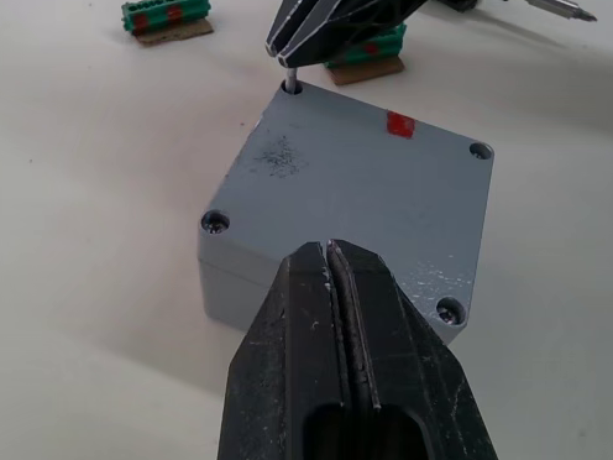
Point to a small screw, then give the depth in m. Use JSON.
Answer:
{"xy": [291, 84], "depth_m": 0.158}

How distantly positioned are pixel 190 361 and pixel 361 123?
0.097 metres

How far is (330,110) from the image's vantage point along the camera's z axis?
159mm

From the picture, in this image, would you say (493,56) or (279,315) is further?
(493,56)

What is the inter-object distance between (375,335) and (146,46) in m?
0.227

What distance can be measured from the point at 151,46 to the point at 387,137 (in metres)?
0.152

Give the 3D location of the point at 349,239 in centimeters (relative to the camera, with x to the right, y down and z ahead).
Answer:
(1.2, 0.2, 13.4)

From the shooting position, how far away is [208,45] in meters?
0.252

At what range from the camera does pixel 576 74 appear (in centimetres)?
29.0

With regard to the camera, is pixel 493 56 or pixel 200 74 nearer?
pixel 200 74

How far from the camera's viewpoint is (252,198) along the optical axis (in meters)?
0.136

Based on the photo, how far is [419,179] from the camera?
150 millimetres

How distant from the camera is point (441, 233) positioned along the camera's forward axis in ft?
0.461

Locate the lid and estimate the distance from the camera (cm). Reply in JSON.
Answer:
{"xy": [360, 187], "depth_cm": 14.4}

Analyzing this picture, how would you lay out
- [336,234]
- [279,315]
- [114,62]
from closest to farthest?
[279,315] → [336,234] → [114,62]

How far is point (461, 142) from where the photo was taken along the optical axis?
0.161 m

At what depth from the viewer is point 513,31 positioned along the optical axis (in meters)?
0.304

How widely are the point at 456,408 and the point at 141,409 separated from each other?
121 mm

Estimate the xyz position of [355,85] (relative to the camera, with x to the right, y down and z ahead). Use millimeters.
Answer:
(25, -75, 253)

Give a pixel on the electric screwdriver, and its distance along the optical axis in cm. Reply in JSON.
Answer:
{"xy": [551, 5], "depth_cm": 29.9}
